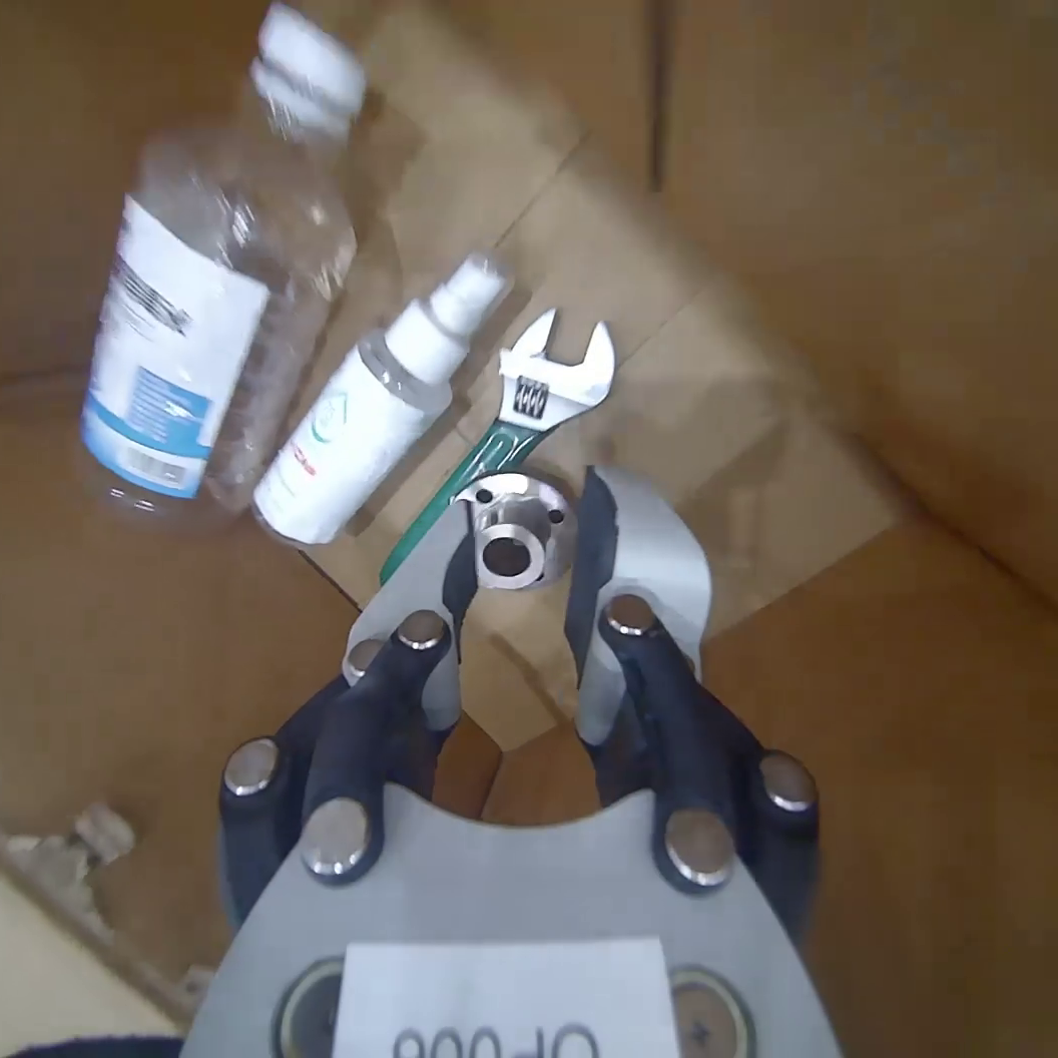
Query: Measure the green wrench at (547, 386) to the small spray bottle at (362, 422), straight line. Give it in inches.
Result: 3 in.
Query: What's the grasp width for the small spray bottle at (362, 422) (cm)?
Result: 4 cm.
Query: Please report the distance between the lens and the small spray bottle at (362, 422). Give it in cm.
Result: 17 cm.
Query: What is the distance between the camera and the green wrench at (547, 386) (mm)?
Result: 177 mm.
